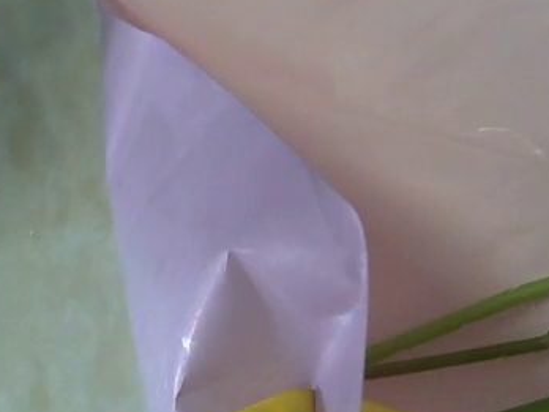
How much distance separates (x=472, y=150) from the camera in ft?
0.641

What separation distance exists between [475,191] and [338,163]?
0.159 ft

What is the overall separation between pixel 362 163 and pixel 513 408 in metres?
0.090

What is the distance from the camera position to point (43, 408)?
25.8cm

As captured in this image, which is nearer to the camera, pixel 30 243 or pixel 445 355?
pixel 445 355

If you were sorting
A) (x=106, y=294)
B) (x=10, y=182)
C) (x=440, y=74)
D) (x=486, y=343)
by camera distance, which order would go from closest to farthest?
(x=486, y=343) < (x=440, y=74) < (x=106, y=294) < (x=10, y=182)

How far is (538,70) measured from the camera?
0.624ft

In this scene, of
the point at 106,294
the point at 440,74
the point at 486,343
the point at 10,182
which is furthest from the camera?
the point at 10,182

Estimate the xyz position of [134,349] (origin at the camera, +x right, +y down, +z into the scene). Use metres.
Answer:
(-0.053, 0.055, 0.242)

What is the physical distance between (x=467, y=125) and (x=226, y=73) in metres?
0.098

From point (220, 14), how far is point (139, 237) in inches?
3.75

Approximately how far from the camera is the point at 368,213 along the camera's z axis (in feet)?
0.681

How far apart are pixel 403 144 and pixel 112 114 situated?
12.6cm

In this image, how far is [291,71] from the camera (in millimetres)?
232

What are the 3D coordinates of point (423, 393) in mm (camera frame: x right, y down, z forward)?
(46, 58, 190)

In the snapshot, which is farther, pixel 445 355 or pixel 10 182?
pixel 10 182

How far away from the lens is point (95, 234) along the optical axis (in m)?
0.261

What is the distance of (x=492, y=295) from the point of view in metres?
0.185

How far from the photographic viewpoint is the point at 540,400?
17.4 centimetres

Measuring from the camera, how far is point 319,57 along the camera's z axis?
8.95 inches

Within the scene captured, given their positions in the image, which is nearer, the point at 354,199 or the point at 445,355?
the point at 445,355

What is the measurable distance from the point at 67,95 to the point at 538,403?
0.747 ft

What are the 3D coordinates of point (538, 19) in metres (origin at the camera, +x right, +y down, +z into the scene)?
(0.085, -0.060, 0.193)
